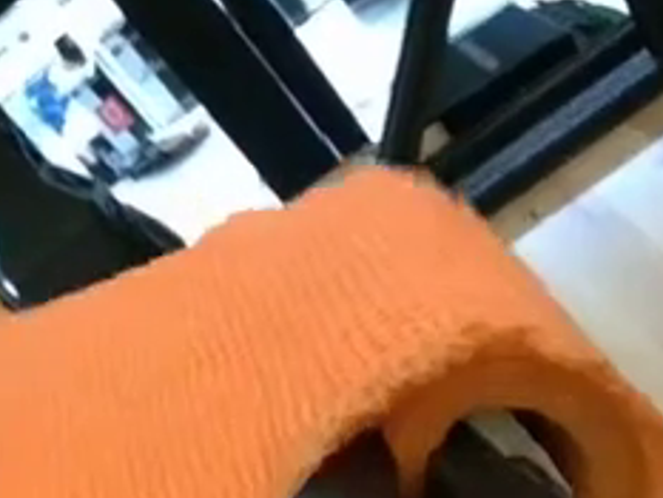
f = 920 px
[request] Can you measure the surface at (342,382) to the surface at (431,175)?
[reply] 52 cm
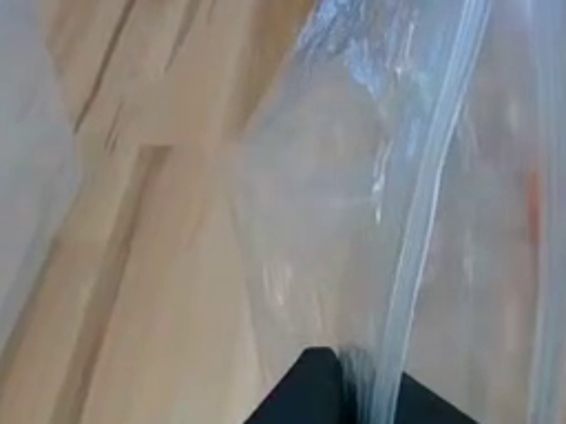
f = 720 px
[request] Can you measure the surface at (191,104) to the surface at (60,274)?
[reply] 13 cm
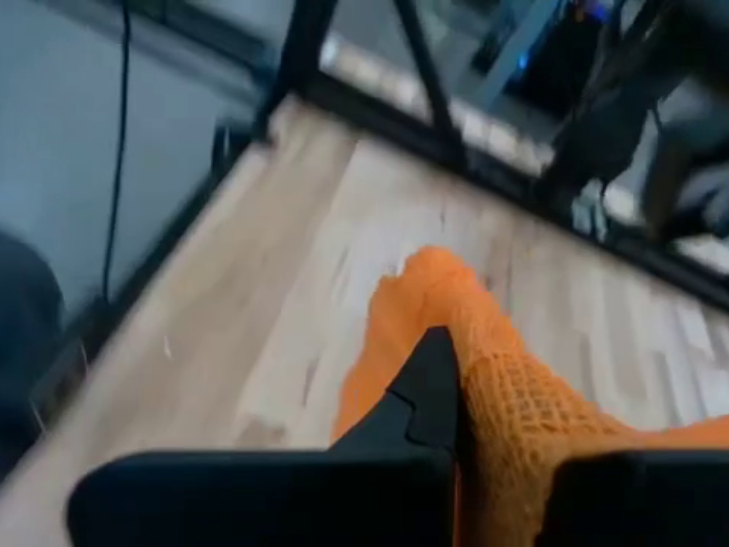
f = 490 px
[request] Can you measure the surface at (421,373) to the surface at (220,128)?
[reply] 50 cm
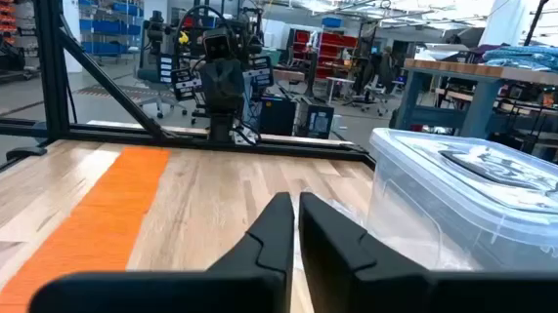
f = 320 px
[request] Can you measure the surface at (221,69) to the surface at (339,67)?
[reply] 440 cm
